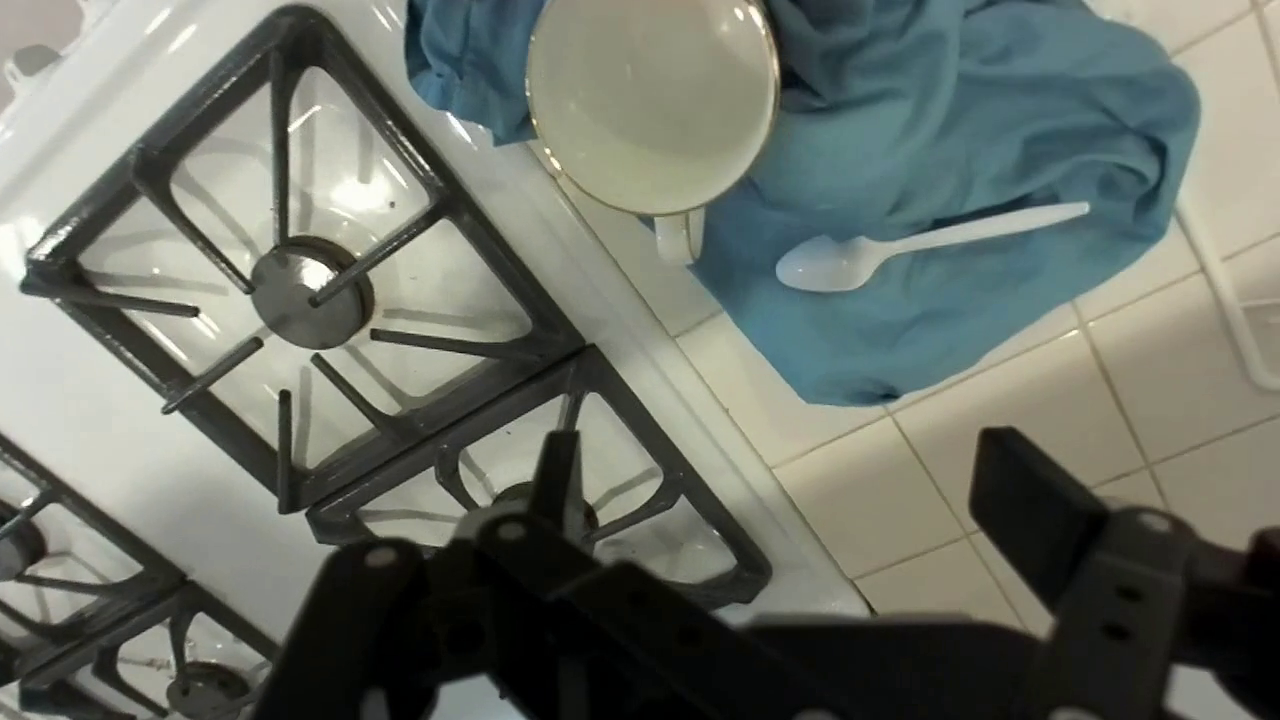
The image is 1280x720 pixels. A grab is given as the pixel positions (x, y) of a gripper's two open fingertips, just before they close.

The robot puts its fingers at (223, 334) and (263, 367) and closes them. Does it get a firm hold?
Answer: Yes

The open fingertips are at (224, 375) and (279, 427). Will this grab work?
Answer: No

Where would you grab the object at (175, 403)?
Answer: [[201, 352], [237, 386]]

